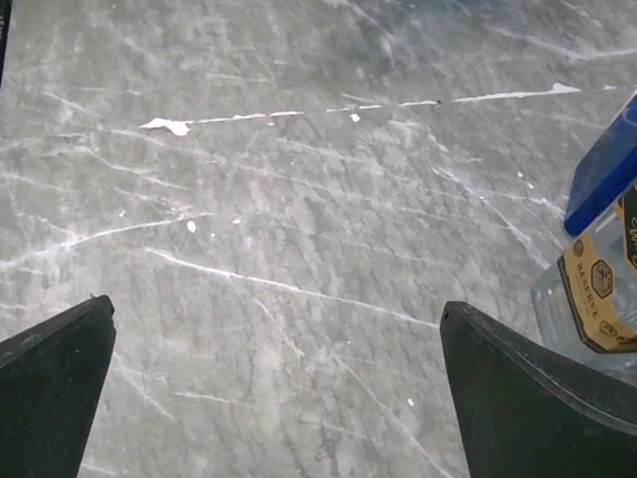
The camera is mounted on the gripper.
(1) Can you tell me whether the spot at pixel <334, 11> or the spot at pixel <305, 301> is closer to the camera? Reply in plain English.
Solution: I'd say the spot at pixel <305, 301>.
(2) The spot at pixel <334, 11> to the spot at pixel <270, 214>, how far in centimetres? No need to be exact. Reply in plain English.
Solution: 20 cm
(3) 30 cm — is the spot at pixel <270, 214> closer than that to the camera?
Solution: No.
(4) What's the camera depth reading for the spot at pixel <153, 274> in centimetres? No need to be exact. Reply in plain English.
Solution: Roughly 34 cm.
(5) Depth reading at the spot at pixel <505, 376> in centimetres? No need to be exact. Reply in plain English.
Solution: Estimated at 10 cm.
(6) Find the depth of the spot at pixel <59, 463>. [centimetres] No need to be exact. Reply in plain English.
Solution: Estimated at 12 cm.
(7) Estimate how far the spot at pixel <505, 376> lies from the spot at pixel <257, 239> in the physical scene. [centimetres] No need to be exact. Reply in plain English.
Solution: Just about 27 cm.
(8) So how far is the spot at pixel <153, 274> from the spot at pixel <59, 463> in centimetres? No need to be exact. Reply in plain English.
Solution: About 23 cm.
